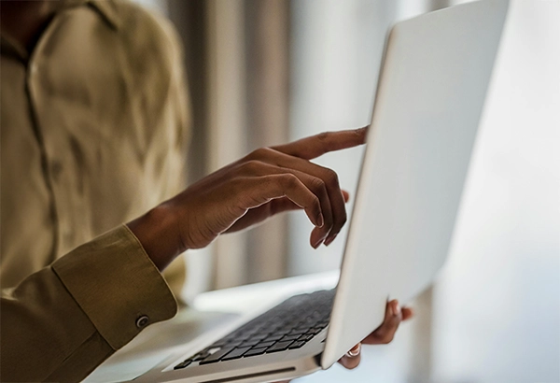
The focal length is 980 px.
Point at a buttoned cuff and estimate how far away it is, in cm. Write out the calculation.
Position in the image: (117, 285)
Opposite edges: (79, 247), (152, 322)
Apparent span = √((152 - 79)² + (322 - 247)²) = 105 px
Real span ≈ 8.4 cm
Distance from the camera = focal length × real span / apparent span = 980 × 8.4 / 105 = 78.4 cm
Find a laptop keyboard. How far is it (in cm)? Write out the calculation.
Position in the image: (271, 330)
Opposite edges: (175, 369), (332, 300)
Apparent span = √((332 - 175)² + (369 - 300)²) = 171 px
Real span ≈ 14.2 cm
Distance from the camera = focal length × real span / apparent span = 980 × 14.2 / 171 = 81.4 cm
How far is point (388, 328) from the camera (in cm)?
83.7
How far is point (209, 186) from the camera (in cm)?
77.2
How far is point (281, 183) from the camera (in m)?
0.735
